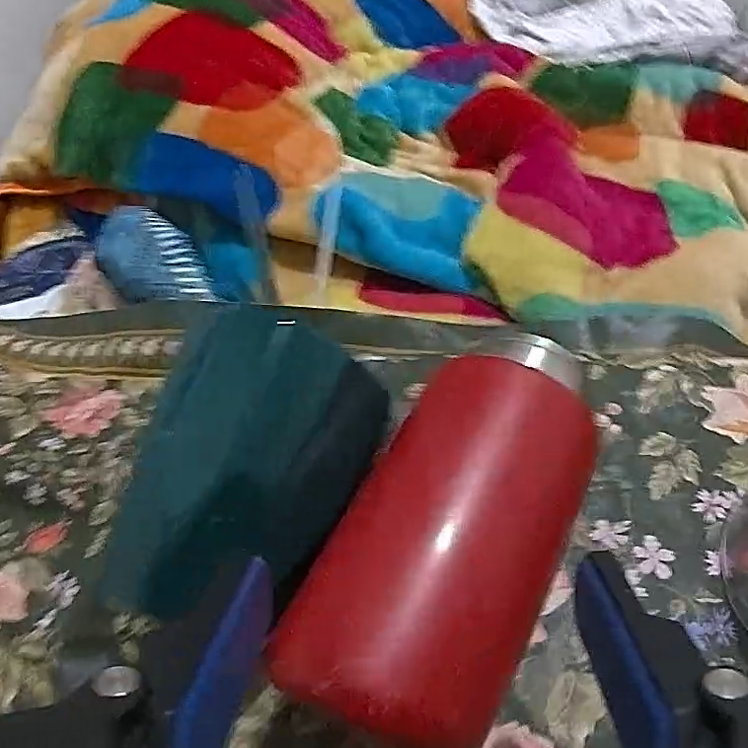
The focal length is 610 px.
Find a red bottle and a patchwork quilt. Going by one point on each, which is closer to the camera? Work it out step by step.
Red bottle: pixel (406, 631), depth ~ 12.9 cm
Patchwork quilt: pixel (487, 177), depth ~ 47.4 cm
Depths: 12.9 < 47.4
Closer: red bottle
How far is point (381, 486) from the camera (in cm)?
15.6
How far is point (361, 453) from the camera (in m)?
0.173
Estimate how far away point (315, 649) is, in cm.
12.7
